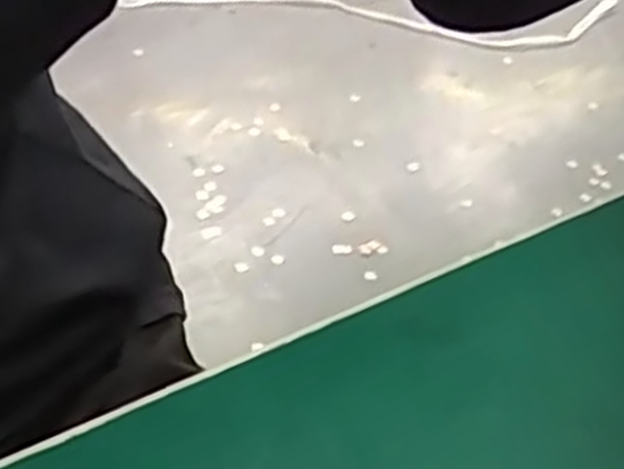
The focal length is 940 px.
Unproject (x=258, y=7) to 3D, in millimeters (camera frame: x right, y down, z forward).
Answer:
(-106, -442, 1877)

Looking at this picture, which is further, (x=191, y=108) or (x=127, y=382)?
(x=191, y=108)

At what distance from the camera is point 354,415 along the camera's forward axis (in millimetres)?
186

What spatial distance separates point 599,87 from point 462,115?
296mm

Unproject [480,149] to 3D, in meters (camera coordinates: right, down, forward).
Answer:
(0.290, -0.144, 1.649)

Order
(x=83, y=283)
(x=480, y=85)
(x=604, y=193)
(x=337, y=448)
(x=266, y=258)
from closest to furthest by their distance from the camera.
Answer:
1. (x=337, y=448)
2. (x=83, y=283)
3. (x=266, y=258)
4. (x=604, y=193)
5. (x=480, y=85)

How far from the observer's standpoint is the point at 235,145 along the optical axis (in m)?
1.555

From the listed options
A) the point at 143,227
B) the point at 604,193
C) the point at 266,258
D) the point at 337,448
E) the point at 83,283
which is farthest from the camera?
the point at 604,193

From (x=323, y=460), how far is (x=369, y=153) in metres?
1.440

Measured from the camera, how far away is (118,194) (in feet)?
1.512

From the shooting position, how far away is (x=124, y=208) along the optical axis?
0.461 meters

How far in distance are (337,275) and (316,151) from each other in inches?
11.01

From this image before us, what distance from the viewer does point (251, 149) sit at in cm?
155.7

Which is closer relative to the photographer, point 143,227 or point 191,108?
point 143,227

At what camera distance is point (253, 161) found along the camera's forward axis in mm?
1520

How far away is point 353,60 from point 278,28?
0.162 metres

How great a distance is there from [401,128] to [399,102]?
0.254 feet

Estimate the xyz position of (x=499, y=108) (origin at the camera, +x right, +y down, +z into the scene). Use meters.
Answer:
(0.340, -0.227, 1.749)

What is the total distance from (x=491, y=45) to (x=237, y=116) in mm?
574

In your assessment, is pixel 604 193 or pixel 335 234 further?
pixel 604 193

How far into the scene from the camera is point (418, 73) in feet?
6.004

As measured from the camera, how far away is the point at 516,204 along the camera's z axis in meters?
1.526

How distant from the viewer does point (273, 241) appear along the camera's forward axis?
1390 millimetres
